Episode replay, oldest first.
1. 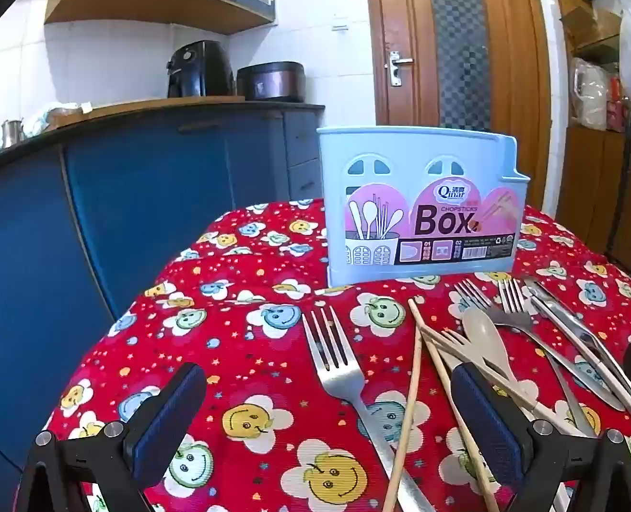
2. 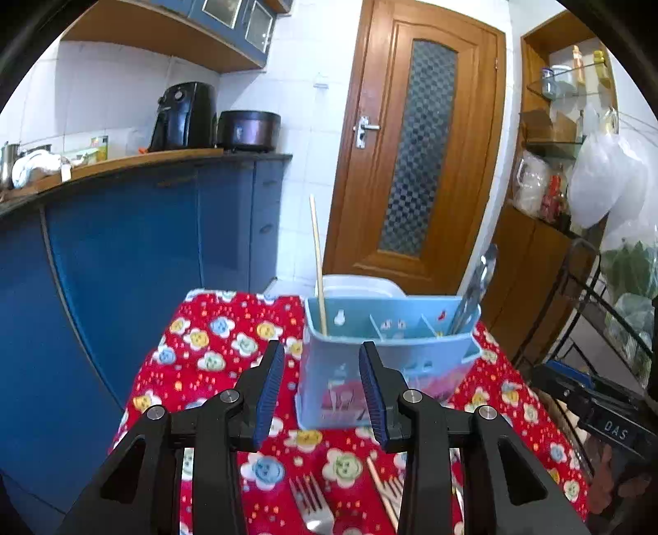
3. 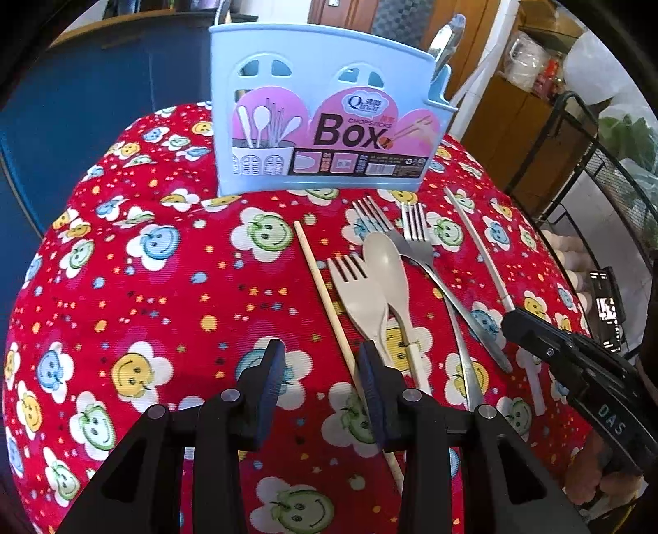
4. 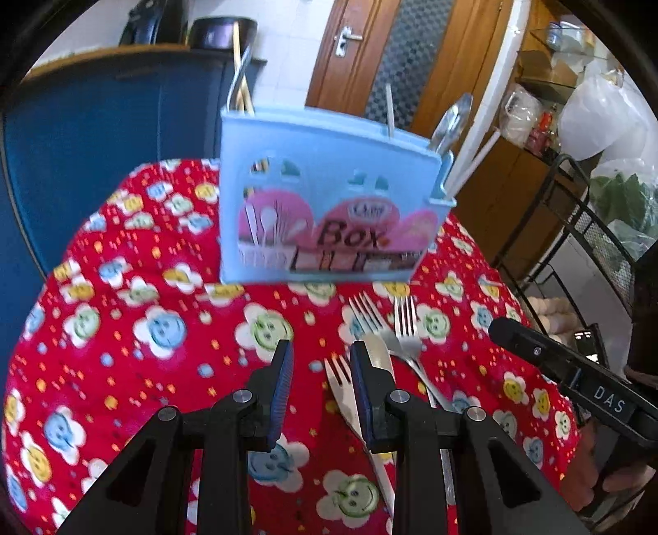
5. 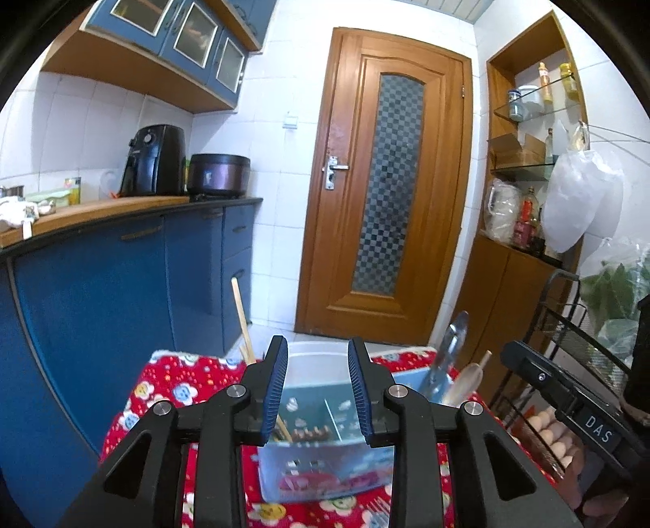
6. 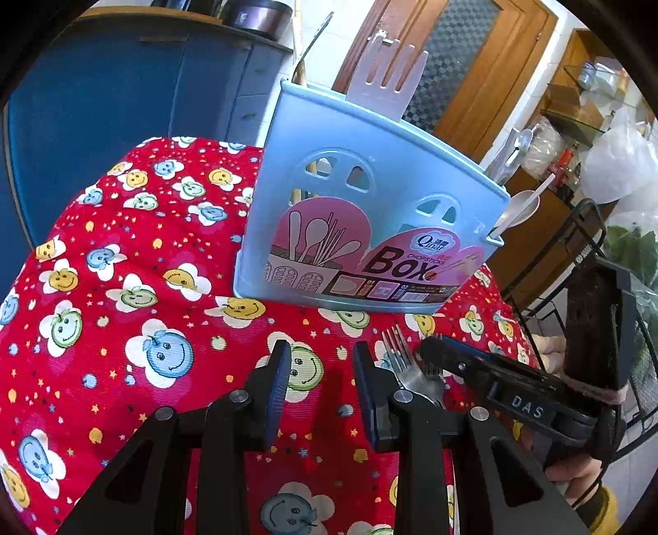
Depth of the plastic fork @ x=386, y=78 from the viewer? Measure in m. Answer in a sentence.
The z-distance from the camera to the plastic fork @ x=386, y=78 is 0.072 metres.
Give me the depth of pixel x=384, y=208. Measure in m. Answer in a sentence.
From the viewpoint of this photo, pixel x=384, y=208 is 0.121 metres away.
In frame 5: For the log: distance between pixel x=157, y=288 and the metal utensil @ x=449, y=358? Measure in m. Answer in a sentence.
Pixel x=157, y=288 and the metal utensil @ x=449, y=358 sit about 0.710 metres from each other.
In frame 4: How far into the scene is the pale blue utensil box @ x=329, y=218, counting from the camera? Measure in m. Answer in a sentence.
The camera is separated from the pale blue utensil box @ x=329, y=218 by 0.165 metres.
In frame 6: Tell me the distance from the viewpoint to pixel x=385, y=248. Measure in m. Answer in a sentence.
From where the picture was taken, pixel x=385, y=248 is about 0.141 metres away.
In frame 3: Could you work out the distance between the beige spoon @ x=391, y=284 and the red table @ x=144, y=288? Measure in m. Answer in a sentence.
The beige spoon @ x=391, y=284 and the red table @ x=144, y=288 are 0.154 metres apart.
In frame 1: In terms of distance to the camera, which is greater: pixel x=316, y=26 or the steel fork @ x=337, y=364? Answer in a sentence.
Ranking pixel x=316, y=26 and the steel fork @ x=337, y=364 by depth, the farther comes out as pixel x=316, y=26.
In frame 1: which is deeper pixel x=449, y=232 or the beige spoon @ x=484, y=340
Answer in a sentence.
Looking at pixel x=449, y=232 and the beige spoon @ x=484, y=340, the one further back is pixel x=449, y=232.
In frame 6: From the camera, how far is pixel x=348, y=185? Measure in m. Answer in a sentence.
The distance from the camera to pixel x=348, y=185 is 0.112 metres.
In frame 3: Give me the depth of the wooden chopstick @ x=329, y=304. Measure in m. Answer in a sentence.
Looking through the camera, the wooden chopstick @ x=329, y=304 is about 0.138 metres away.
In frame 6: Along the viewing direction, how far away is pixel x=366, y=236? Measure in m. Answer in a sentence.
In camera coordinates, pixel x=366, y=236 has a depth of 0.133 metres.
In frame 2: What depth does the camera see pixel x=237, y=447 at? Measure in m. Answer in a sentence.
By my estimate, pixel x=237, y=447 is 0.065 metres from the camera.
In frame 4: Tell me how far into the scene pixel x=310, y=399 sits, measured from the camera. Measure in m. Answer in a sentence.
Measured from the camera, pixel x=310, y=399 is 0.150 metres away.
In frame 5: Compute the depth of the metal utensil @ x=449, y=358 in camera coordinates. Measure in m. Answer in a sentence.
The image puts the metal utensil @ x=449, y=358 at a depth of 0.223 metres.
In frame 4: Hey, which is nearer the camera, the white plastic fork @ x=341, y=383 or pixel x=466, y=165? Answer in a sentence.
The white plastic fork @ x=341, y=383 and pixel x=466, y=165 differ in depth, and the closer of them is the white plastic fork @ x=341, y=383.
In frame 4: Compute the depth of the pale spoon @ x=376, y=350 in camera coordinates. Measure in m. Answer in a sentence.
The z-distance from the camera to the pale spoon @ x=376, y=350 is 0.178 metres.
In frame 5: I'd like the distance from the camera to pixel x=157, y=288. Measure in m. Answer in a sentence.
The range from the camera to pixel x=157, y=288 is 0.608 metres.
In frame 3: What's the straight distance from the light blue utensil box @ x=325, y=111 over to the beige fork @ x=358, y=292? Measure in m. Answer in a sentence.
The 3D distance between the light blue utensil box @ x=325, y=111 and the beige fork @ x=358, y=292 comes to 0.117 metres.
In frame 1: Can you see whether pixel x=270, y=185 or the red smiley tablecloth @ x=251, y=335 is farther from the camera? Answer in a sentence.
For pixel x=270, y=185 versus the red smiley tablecloth @ x=251, y=335, the deeper object is pixel x=270, y=185.
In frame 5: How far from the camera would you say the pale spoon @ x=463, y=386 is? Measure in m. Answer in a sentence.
The estimated depth of the pale spoon @ x=463, y=386 from the camera is 0.207 metres.
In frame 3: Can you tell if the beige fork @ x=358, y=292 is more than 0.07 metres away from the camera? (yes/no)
yes
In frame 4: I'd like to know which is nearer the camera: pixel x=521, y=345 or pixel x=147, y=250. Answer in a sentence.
Of pixel x=521, y=345 and pixel x=147, y=250, the camera is closer to pixel x=521, y=345.
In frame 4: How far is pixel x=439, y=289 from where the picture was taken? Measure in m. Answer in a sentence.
Measured from the camera, pixel x=439, y=289 is 0.243 metres away.
